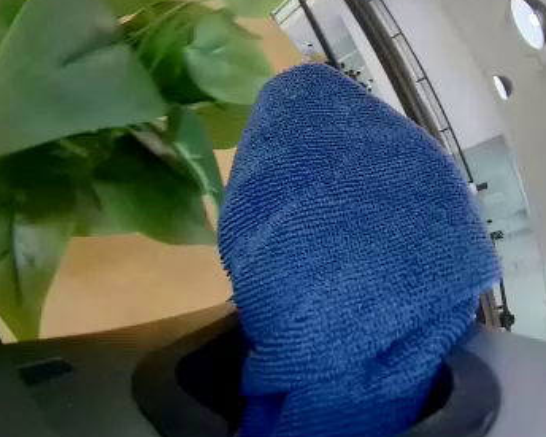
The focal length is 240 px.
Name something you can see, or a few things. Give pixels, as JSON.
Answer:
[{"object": "leaves", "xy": [61, 75]}, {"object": "cloth", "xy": [346, 234]}]

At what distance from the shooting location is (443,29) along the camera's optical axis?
154.84 inches

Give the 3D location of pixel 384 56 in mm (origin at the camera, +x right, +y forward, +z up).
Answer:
(369, 644, 548)

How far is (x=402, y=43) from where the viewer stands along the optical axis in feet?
15.60

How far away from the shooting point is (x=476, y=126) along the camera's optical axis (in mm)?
4240

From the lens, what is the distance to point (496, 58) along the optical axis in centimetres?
335.3

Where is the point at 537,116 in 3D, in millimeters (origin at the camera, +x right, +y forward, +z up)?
(5954, 3169, 2116)

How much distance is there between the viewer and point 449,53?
13.359 feet

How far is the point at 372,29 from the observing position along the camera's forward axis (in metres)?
0.64

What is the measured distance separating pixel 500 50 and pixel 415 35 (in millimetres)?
2249

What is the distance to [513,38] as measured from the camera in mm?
2849

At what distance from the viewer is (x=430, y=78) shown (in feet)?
15.15

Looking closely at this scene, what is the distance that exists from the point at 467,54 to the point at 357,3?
6.21 m
